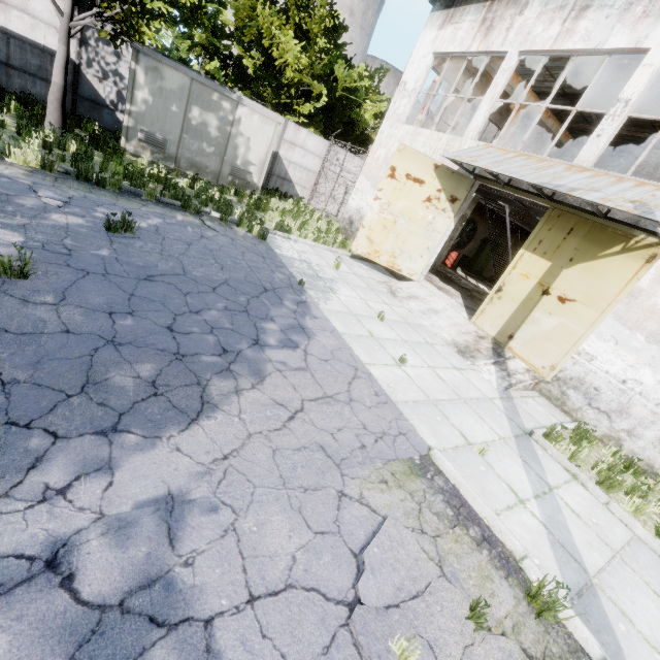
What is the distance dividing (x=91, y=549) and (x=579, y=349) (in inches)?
392

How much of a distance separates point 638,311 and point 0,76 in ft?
71.9

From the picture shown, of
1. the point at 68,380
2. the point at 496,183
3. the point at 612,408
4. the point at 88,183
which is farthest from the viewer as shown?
the point at 496,183

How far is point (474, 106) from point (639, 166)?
1174 cm

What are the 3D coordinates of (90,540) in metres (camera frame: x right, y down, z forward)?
(-1.69, 1.48, 2.32)

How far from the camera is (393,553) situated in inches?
124

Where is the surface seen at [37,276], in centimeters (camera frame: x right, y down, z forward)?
(-394, -72, 445)

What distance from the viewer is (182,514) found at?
2713mm

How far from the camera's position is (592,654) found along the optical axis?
311 centimetres

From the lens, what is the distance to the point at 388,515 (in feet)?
11.6

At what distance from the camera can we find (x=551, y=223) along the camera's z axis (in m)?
9.04

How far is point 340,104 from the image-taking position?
1973 cm

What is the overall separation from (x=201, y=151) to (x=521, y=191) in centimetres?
1182

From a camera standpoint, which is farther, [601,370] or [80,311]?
[601,370]

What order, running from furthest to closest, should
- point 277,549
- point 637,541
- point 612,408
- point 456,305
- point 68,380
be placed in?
point 456,305 → point 612,408 → point 637,541 → point 68,380 → point 277,549

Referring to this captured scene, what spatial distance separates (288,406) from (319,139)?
18570 mm

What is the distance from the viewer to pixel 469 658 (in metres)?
2.70

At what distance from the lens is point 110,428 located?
3078 mm

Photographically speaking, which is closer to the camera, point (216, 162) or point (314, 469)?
point (314, 469)

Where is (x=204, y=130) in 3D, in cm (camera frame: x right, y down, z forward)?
(-492, -784, 1297)

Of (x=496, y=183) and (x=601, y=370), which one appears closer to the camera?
(x=601, y=370)

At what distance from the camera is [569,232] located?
866 centimetres

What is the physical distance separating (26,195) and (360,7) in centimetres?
8909
